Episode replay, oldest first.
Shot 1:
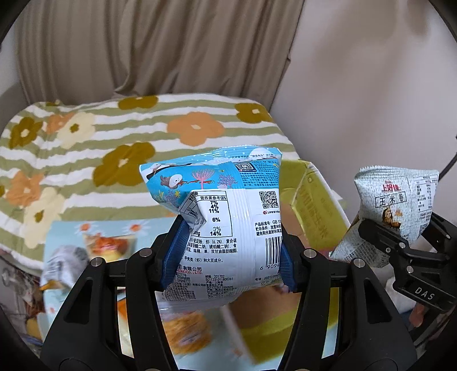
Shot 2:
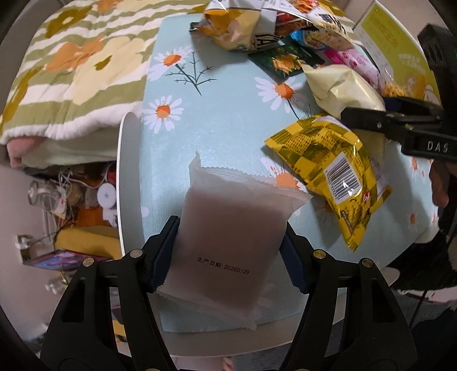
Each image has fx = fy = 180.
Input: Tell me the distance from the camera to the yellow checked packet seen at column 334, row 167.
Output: The yellow checked packet seen at column 334, row 167 sits about 12.2 centimetres away.
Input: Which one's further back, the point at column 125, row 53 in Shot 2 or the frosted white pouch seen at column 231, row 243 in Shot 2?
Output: The point at column 125, row 53 in Shot 2 is the more distant one.
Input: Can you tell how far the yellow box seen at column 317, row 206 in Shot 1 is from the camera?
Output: I'd say 34.5 centimetres.
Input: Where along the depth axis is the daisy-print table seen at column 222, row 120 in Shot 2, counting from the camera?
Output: The depth is 15.4 centimetres.
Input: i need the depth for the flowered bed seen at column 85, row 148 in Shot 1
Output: Approximately 63.5 centimetres.
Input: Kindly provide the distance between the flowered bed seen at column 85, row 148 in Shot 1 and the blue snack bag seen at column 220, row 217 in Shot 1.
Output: Straight line: 89.2 centimetres.
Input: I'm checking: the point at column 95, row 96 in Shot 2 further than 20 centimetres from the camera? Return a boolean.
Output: True
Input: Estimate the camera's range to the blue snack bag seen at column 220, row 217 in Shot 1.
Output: Maybe 8.8 centimetres.
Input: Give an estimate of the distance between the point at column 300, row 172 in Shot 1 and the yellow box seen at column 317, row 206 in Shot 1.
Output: Estimated: 8.4 centimetres.
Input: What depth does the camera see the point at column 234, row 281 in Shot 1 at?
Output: 8.6 centimetres or so.
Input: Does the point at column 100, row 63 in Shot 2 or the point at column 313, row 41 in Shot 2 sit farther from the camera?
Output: My answer is the point at column 100, row 63 in Shot 2.
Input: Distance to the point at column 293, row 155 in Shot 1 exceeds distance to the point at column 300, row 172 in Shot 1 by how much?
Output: Estimated 47.1 centimetres.
